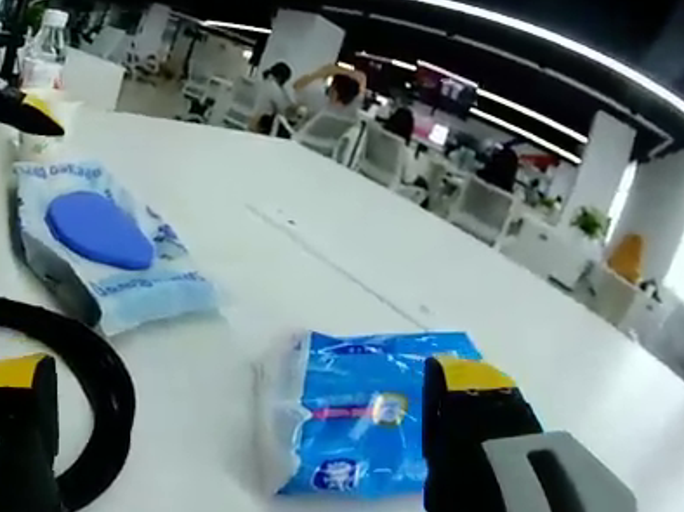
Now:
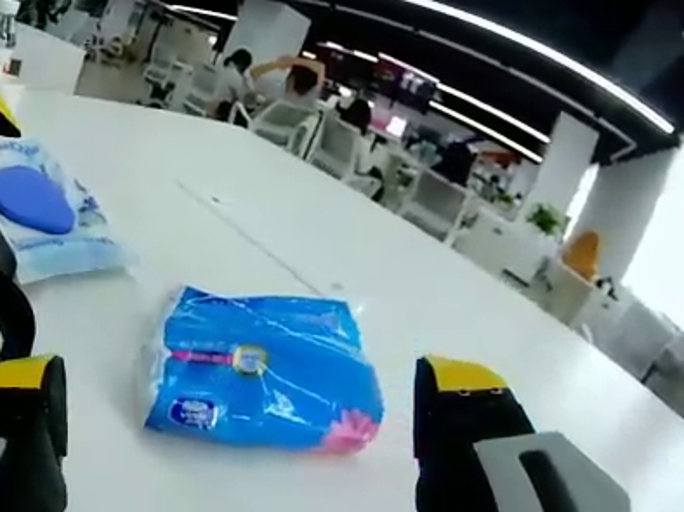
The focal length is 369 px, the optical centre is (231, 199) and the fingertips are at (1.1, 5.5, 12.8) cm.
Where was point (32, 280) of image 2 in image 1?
[119, 330]
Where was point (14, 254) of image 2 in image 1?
[97, 300]
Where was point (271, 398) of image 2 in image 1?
[409, 446]
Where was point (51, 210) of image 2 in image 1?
[125, 242]
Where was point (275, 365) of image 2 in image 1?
[413, 411]
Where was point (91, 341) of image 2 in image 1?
[193, 396]
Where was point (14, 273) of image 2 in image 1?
[97, 322]
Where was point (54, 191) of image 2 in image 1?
[125, 219]
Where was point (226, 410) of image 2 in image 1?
[367, 467]
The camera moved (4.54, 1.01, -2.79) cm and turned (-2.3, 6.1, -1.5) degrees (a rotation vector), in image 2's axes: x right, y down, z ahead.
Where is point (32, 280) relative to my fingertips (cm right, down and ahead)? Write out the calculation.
Match in image 1: (119, 330)
Lens distortion: too large to triangulate
Depth ~ 20.7 cm
Right of the camera ~ -12.8 cm
Down from the camera ~ 5.2 cm
From the fingertips = (right, down, depth) - fingertips = (-12.8, 5.2, 20.7) - (1.1, 5.5, 12.8) = (-13.9, -0.3, 7.9) cm
Between the fingers? no
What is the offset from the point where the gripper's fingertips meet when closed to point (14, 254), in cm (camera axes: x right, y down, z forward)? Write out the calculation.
Match in image 1: (97, 300)
Lens distortion: too large to triangulate
Depth ~ 20.3 cm
Right of the camera ~ -13.8 cm
Down from the camera ~ 3.5 cm
From the fingertips = (right, down, depth) - fingertips = (-13.8, 3.5, 20.3) - (1.1, 5.5, 12.8) = (-14.9, -2.0, 7.5) cm
Between the fingers? no
